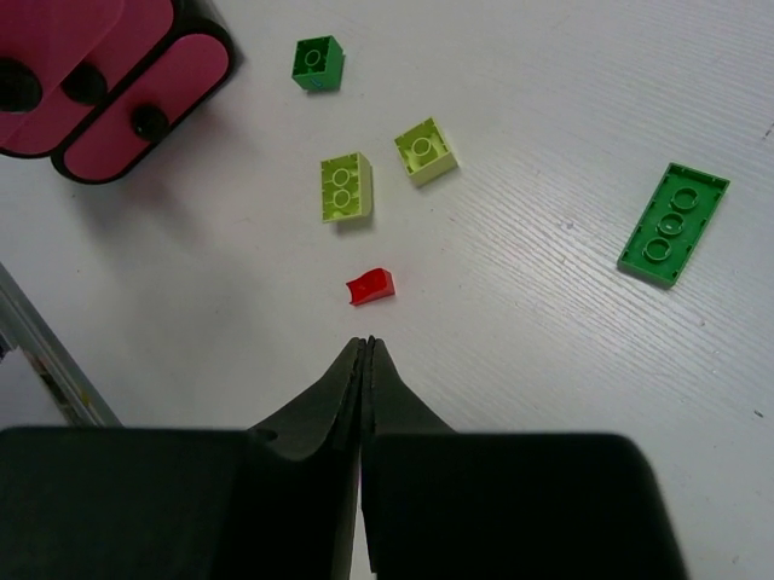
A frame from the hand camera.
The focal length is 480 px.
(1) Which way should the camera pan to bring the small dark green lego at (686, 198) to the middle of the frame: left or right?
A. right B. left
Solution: A.
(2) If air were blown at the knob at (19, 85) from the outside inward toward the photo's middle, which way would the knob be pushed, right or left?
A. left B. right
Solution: B.
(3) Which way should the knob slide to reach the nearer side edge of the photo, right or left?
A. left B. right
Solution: A.
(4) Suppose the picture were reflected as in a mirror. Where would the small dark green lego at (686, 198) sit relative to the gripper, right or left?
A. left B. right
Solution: A.
